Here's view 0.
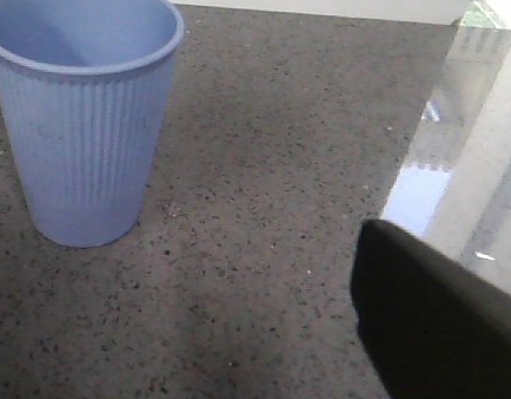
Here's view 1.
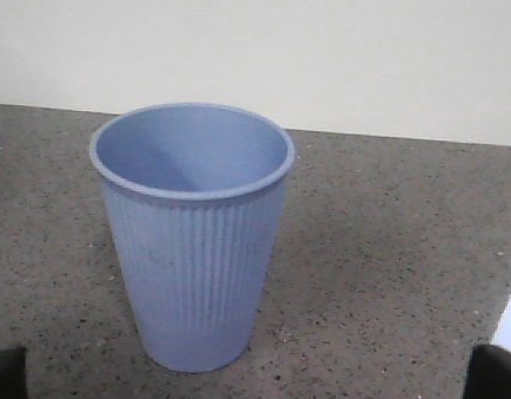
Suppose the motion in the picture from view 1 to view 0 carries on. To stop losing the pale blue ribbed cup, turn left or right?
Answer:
Left.
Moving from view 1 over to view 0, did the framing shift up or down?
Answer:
Down.
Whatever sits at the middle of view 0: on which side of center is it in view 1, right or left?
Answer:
Right.
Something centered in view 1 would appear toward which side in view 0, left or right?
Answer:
Left.
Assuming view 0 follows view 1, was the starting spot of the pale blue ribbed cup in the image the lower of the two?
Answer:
Yes.
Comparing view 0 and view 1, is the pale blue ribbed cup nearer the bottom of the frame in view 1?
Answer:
Yes.
